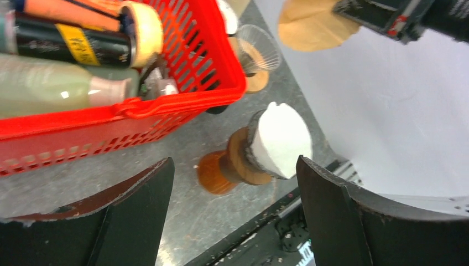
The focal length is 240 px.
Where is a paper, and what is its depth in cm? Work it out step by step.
Location: (314, 30)
Edge pixels: (278, 25), (359, 25)
Apparent size = 359 - 278 = 81 px
Real size ~ 10.1 cm
Distance = focal length * real size / apparent size = 240 * 10.1 / 81 = 29.9 cm
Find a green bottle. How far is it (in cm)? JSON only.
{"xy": [47, 86], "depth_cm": 28.8}
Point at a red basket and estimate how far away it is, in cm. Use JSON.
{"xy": [116, 132], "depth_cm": 29.1}
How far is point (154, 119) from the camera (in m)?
0.29
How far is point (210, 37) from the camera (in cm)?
32.0
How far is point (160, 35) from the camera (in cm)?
39.8
